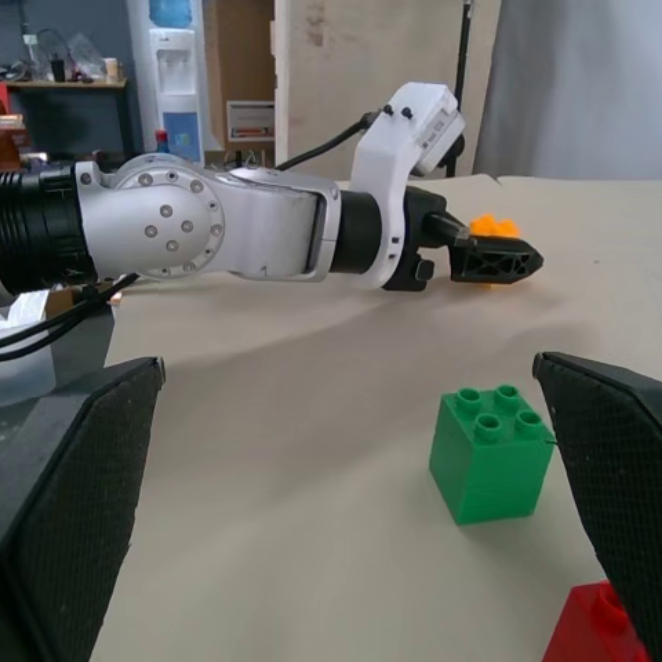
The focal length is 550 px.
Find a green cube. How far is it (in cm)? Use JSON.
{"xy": [490, 453], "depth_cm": 18.7}
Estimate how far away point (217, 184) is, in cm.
26.2
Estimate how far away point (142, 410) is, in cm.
9.1
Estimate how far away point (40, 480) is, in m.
0.060
